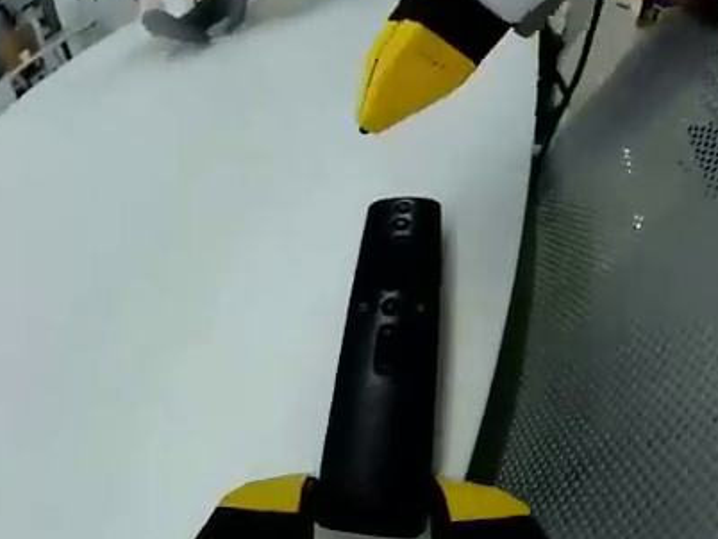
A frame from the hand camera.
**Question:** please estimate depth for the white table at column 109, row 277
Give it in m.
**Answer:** 0.190

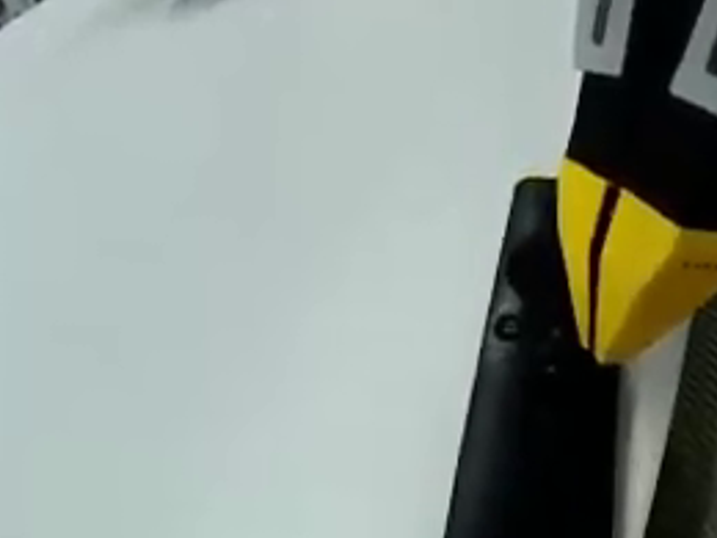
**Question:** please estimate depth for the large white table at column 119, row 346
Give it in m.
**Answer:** 0.209

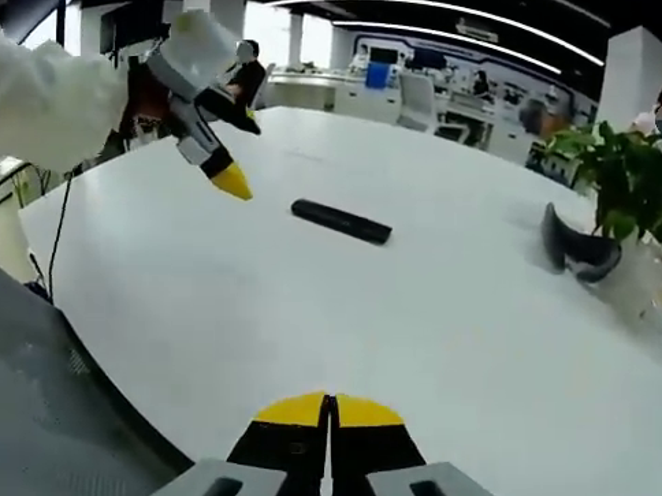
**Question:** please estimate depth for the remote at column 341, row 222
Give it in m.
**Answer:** 0.406

